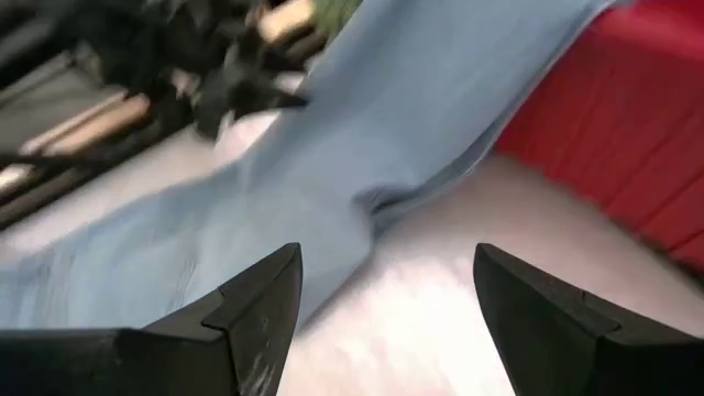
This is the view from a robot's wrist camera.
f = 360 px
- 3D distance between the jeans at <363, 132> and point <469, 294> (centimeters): 21
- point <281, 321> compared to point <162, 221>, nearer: point <281, 321>
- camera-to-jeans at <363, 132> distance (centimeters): 42
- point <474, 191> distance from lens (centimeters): 43
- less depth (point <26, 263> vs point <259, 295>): point <259, 295>
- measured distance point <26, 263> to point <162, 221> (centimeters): 20
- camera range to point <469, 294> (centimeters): 37
